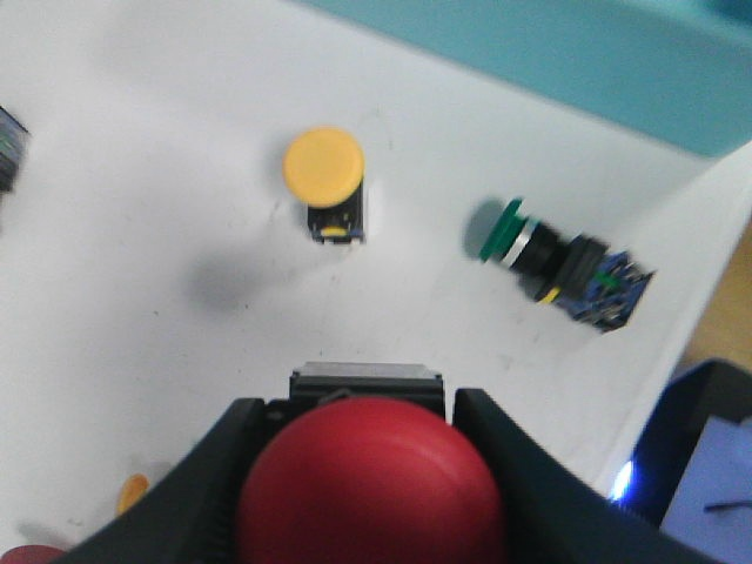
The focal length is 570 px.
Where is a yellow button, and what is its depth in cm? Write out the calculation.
Position in the image: (324, 163)
Opposite edges: (294, 195), (352, 137)
Size in pixels = √((352 − 294)² + (195 − 137)²) = 82 px
Physical size ≈ 3.6 cm
Distance from the camera = focal length × physical size / size in pixels = 570 × 3.6 / 82 = 25.0 cm
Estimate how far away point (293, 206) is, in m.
0.333
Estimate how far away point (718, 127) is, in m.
0.284
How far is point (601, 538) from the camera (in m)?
0.060
